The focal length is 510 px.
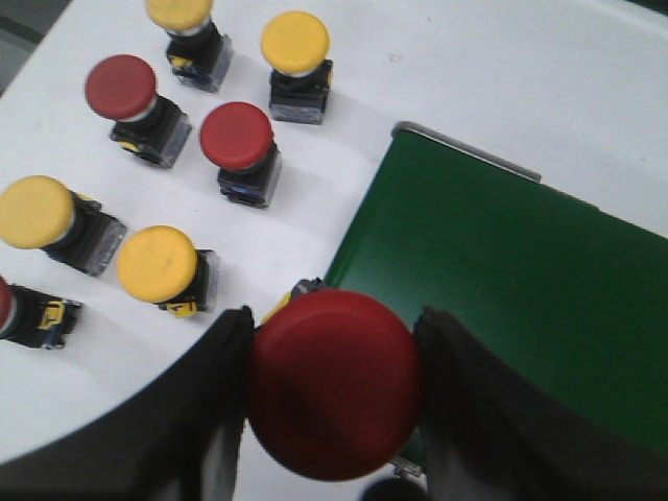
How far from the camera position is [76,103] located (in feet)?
1.164

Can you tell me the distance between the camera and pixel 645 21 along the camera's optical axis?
1.225ft

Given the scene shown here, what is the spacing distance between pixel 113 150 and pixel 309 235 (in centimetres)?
14.5

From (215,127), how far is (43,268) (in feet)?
0.512

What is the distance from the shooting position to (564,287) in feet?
0.831

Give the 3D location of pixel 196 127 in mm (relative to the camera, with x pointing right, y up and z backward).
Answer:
(-94, 68, -350)

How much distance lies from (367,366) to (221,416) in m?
0.032

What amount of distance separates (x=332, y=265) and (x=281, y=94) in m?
0.120

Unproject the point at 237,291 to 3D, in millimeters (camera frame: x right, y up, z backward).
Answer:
(-61, -40, -322)

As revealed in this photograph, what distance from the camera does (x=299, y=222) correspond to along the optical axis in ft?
1.092

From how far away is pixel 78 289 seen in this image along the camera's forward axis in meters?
0.323

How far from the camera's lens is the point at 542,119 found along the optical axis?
1.157 ft

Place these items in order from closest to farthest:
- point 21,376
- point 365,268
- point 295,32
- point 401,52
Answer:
point 365,268
point 295,32
point 21,376
point 401,52

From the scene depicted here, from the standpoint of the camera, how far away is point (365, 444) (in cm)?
10.7

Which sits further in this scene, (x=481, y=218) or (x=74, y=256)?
(x=74, y=256)

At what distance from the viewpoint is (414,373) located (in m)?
0.111

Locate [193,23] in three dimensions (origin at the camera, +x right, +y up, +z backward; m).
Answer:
(-0.079, 0.114, -0.289)

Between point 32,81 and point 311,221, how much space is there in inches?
8.63

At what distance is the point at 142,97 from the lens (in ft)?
0.897

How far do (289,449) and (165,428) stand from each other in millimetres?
43

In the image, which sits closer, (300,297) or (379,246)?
(300,297)

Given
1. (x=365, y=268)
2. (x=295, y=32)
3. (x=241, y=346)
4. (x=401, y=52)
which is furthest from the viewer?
(x=401, y=52)

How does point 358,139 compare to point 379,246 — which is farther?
point 358,139
